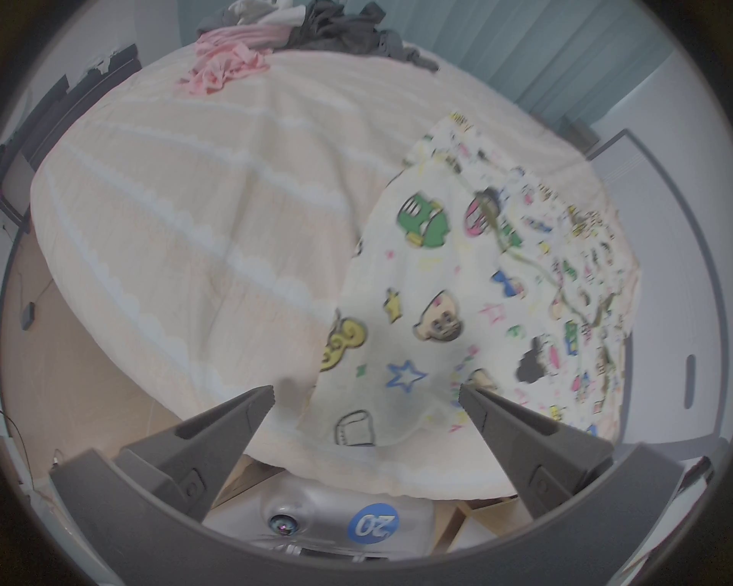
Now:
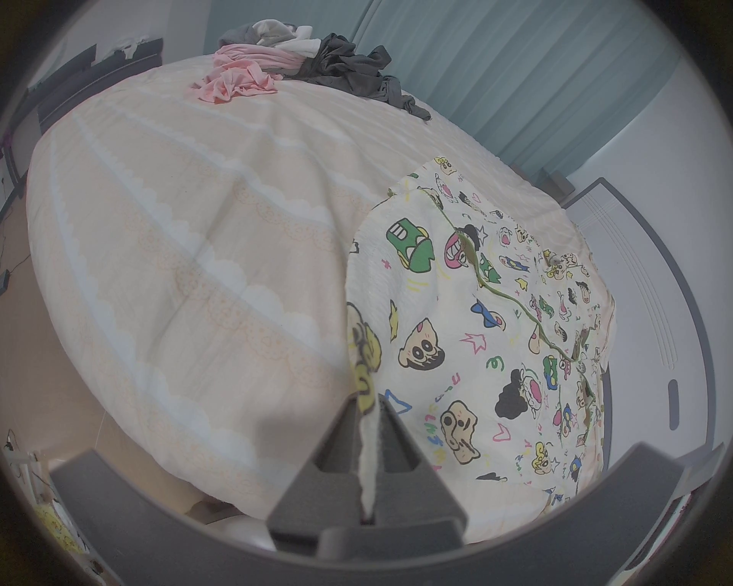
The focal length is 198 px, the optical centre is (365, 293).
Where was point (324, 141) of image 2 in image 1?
[329, 114]
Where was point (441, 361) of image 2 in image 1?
[461, 332]
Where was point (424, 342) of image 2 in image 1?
[445, 314]
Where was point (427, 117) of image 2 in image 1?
[435, 68]
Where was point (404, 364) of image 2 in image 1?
[424, 337]
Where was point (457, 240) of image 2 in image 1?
[478, 205]
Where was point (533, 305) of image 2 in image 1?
[556, 268]
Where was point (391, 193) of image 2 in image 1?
[405, 163]
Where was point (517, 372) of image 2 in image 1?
[536, 340]
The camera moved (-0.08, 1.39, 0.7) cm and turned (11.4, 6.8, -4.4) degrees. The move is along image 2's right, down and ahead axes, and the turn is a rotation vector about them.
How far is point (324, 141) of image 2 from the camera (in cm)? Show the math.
Match in image 1: (329, 114)
Lens distortion: too large to triangulate
Depth by eye ≈ 20.7 cm
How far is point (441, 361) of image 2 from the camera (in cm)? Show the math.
Match in image 1: (461, 332)
Lens distortion: too large to triangulate
Depth by eye ≈ 13.7 cm
